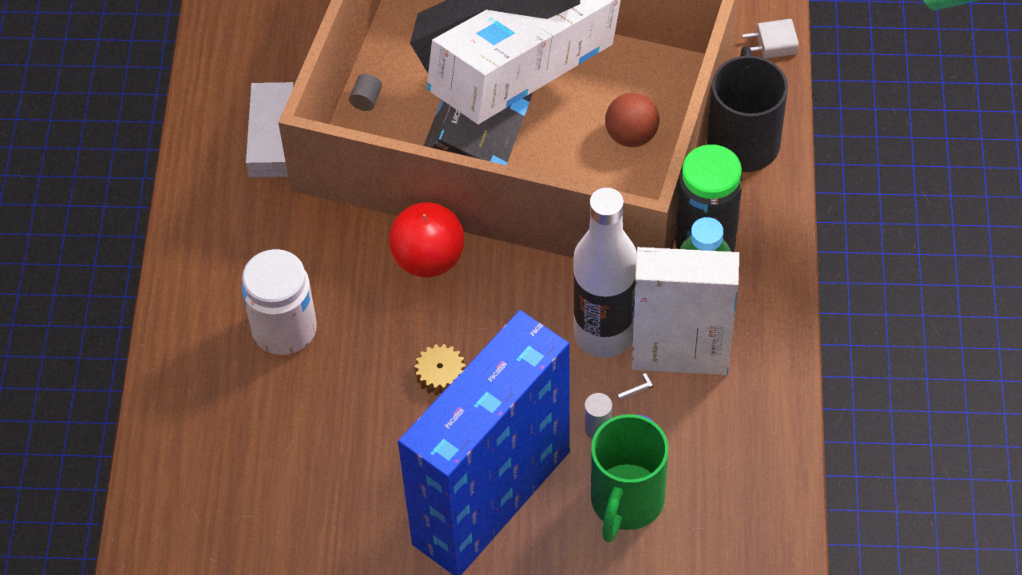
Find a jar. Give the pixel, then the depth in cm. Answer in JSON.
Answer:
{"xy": [279, 302], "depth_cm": 219.2}

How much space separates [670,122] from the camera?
7.918 ft

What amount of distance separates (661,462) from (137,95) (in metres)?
1.504

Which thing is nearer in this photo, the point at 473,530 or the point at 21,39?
the point at 473,530

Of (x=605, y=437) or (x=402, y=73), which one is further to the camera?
(x=402, y=73)

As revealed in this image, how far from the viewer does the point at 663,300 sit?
2.143m

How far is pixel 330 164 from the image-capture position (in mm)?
2317

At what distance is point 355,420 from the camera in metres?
2.235

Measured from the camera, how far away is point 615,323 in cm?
221.2

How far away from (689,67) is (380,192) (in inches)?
14.66

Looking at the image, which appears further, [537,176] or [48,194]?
[48,194]

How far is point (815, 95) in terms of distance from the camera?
11.062 feet

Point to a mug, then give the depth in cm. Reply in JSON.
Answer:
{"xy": [748, 95], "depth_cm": 239.0}

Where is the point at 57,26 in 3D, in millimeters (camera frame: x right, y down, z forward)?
(-690, -396, 3474)

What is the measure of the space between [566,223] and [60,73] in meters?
1.383

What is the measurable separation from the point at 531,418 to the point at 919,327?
1.224 metres

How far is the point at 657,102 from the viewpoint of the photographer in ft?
7.965

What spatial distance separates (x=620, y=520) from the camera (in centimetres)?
214.2

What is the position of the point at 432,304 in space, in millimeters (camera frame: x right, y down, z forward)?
(-79, 17, 2303)
